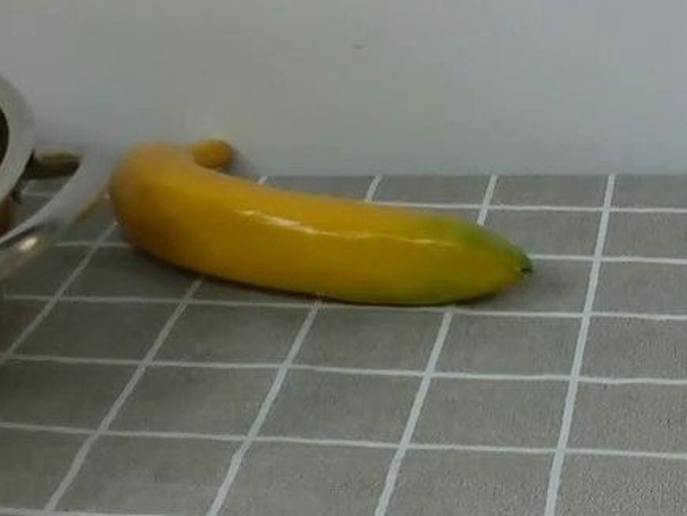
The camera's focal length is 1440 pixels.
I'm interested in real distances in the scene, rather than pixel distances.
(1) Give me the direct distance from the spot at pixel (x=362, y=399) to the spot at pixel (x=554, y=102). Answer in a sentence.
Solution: Measured point to point, the spot at pixel (x=362, y=399) and the spot at pixel (x=554, y=102) are 17.7 cm apart.
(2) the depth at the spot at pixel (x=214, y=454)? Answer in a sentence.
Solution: Measured from the camera, the spot at pixel (x=214, y=454) is 43.8 cm away.
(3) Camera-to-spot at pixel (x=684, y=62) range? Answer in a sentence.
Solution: Measured from the camera, the spot at pixel (x=684, y=62) is 55.2 cm away.
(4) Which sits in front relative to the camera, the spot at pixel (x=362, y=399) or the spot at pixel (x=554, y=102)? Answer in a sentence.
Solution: Depth-wise, of the spot at pixel (x=362, y=399) and the spot at pixel (x=554, y=102), the nearer is the spot at pixel (x=362, y=399).
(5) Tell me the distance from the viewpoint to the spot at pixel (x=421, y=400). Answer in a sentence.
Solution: The camera sees the spot at pixel (x=421, y=400) at a depth of 45.1 cm.
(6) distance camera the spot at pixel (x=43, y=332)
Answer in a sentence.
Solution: The spot at pixel (x=43, y=332) lies at roughly 51.5 cm from the camera.
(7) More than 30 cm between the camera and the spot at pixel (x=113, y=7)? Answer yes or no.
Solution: Yes.
